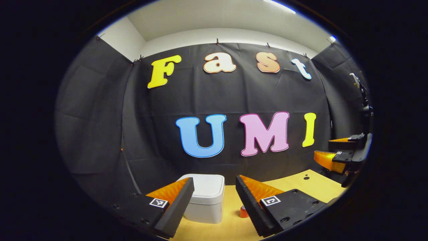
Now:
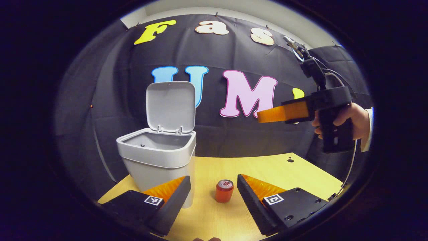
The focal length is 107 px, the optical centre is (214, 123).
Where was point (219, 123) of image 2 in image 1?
[241, 160]
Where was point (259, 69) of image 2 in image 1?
[271, 106]
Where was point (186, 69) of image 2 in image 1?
[207, 119]
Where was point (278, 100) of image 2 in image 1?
[291, 130]
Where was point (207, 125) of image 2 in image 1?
[231, 163]
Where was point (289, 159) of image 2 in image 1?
[305, 177]
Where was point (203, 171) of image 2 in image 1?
[229, 197]
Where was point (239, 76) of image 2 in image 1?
[254, 119]
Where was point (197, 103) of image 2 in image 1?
[221, 148]
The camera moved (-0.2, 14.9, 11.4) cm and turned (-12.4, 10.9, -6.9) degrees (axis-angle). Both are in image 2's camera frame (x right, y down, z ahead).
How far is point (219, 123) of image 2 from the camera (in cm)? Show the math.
Match in image 1: (241, 160)
Lens distortion: too large to triangulate
Depth ≈ 63.8 cm
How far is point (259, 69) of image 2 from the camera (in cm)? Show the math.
Match in image 1: (271, 106)
Lens distortion: too large to triangulate
Depth ≈ 55.3 cm
